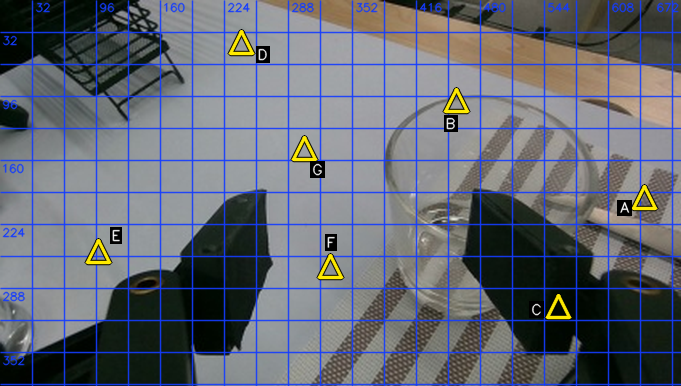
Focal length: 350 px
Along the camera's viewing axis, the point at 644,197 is 20.0 cm out.
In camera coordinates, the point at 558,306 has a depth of 6.8 cm.
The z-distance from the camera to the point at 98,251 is 23.5 cm.
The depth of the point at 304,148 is 26.3 cm.
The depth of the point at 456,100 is 14.8 cm.
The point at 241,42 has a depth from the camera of 36.7 cm.
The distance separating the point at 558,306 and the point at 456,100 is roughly 10.1 cm.
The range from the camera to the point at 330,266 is 20.4 cm.
